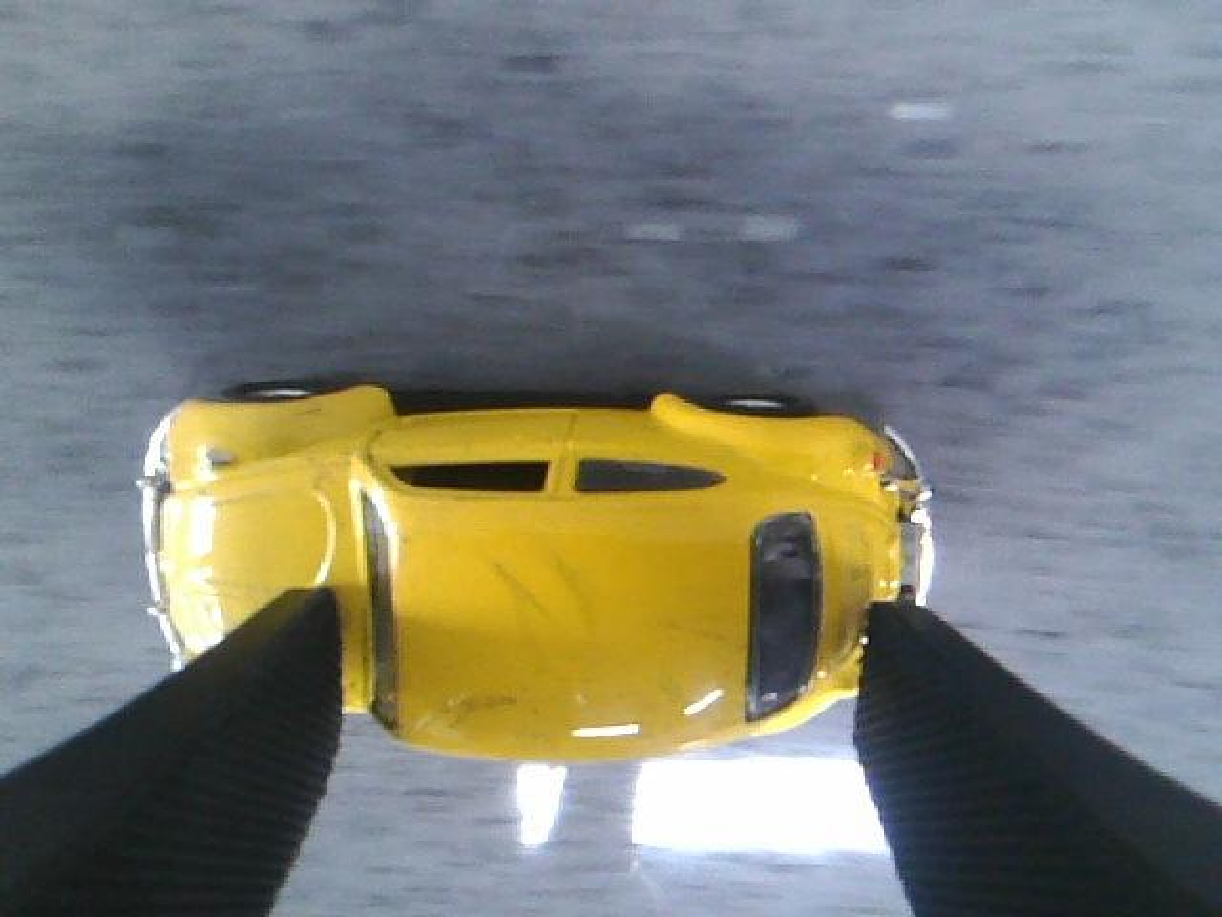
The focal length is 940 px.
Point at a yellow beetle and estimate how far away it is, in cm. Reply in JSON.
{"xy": [569, 583], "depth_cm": 11.2}
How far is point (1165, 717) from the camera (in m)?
0.150
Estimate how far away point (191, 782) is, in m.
0.079
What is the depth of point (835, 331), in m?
0.140
